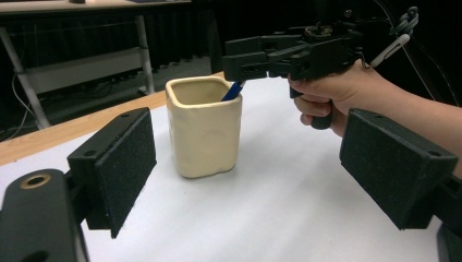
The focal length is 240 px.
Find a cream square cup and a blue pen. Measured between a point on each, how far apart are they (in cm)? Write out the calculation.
Cream square cup: at (204, 118), depth ≈ 25.5 cm
Blue pen: at (231, 95), depth ≈ 27.1 cm
Difference across the image ≈ 4.0 cm
Depth difference = 27.1 - 25.5 = 1.6 cm
Distance = sqrt(difference across the image^2 + depth difference^2) = sqrt(4.0^2 + 1.6^2) = 4.3 cm
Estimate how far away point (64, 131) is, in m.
0.412
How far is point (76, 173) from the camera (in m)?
0.065
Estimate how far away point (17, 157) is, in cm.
35.0
